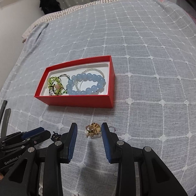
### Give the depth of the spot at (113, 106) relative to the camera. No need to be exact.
approx. 0.18 m

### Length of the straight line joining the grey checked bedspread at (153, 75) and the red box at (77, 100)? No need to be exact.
approx. 0.18 m

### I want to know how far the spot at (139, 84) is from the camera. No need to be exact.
approx. 0.19 m

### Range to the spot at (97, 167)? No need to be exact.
approx. 0.13 m

